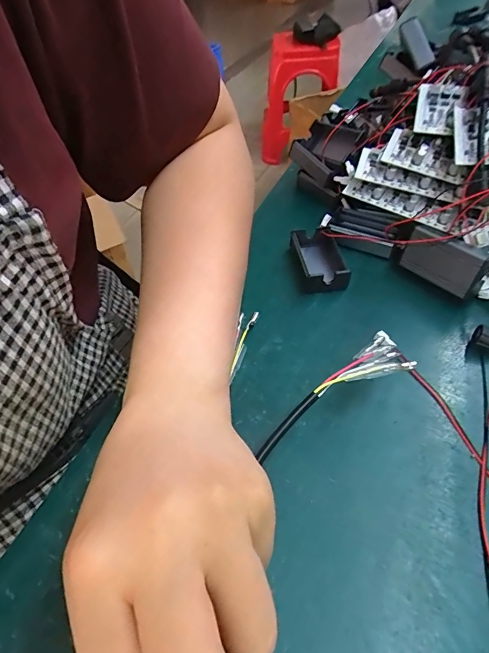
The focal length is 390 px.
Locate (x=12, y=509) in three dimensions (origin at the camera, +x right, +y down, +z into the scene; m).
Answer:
(-0.127, 0.100, 0.212)

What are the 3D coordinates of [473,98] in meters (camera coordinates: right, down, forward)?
(0.146, -0.145, 0.247)

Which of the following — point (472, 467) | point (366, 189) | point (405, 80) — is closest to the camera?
point (472, 467)

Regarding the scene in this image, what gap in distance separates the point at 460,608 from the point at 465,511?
38 millimetres

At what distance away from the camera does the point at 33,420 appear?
16.9 cm

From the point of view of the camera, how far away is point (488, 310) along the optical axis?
0.25 metres

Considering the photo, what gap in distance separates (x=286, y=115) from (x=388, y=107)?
1.52 metres

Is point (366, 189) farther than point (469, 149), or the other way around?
point (366, 189)

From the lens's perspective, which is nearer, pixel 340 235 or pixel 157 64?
pixel 157 64

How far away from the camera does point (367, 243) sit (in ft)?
0.94

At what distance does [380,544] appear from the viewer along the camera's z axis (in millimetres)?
167

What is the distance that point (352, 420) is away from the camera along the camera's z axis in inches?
8.15

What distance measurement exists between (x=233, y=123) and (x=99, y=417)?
0.21m

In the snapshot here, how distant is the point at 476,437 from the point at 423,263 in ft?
0.38

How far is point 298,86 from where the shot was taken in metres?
1.64

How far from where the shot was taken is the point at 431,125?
0.866 ft

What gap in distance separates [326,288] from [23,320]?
0.18 metres

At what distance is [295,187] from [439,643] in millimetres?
326

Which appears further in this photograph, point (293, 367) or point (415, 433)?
point (293, 367)

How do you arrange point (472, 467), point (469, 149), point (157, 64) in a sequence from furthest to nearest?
point (469, 149) > point (157, 64) > point (472, 467)

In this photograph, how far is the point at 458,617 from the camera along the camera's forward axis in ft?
0.49

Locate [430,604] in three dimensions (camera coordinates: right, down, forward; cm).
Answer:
(7.3, 10.9, 15.2)

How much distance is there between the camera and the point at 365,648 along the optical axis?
144 millimetres
